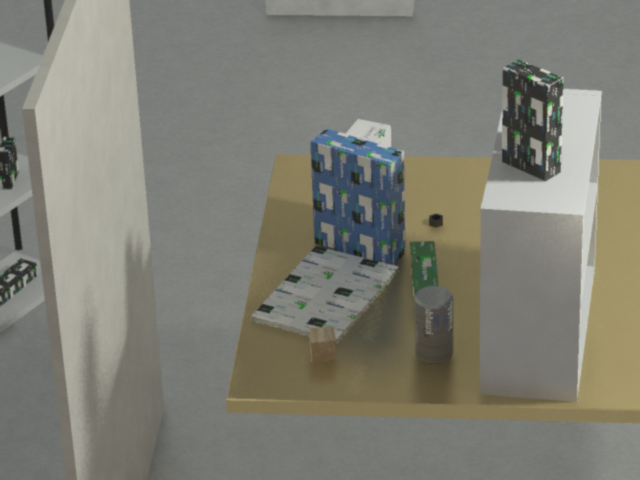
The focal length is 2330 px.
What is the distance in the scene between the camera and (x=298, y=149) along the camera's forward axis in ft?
19.182

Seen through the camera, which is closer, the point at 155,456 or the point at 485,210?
the point at 485,210

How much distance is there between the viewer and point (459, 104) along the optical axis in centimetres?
601.2

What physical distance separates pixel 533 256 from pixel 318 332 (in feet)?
1.482

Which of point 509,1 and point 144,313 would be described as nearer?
point 144,313

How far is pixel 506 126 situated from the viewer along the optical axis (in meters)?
3.771

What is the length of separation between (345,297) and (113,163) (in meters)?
0.522

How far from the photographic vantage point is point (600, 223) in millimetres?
4330

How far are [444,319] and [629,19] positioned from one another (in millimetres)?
2640

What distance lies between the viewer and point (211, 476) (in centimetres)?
475.4

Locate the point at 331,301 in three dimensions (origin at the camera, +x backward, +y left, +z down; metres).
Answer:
(-4.124, -0.020, 0.109)

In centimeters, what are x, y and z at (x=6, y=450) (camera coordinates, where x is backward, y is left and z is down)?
(-484.9, 65.3, 43.9)

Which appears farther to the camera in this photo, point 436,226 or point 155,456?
point 155,456

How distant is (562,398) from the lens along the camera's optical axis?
3871 mm

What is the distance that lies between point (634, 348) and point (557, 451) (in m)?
0.833

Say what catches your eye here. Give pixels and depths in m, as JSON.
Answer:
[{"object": "can", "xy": [433, 324], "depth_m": 3.923}, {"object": "box", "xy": [532, 119], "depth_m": 3.721}]

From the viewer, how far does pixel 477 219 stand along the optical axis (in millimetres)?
4355

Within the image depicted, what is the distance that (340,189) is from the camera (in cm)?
420.1
